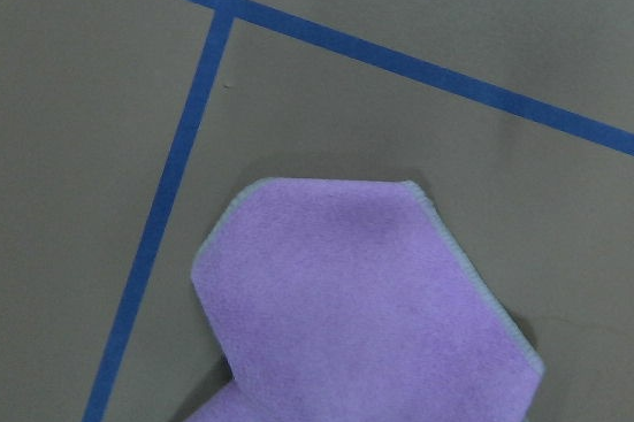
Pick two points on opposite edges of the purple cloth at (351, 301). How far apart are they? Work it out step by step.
Physical span ≈ 14.2 cm
Edges: (201, 301), (496, 301)
Apparent span = 496 − 201 = 295 px
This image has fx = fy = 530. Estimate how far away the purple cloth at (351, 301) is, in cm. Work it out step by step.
Distance from the camera = focal length × physical span ÷ apparent span = 530 × 14.2 ÷ 295 = 25.5 cm
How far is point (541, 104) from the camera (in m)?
0.256
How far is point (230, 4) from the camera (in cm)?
25.6
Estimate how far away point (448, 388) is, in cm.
25.7
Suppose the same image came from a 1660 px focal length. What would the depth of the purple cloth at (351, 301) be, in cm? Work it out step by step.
Distance from the camera = focal length × physical span ÷ apparent span = 1660 × 14.2 ÷ 295 = 79.9 cm
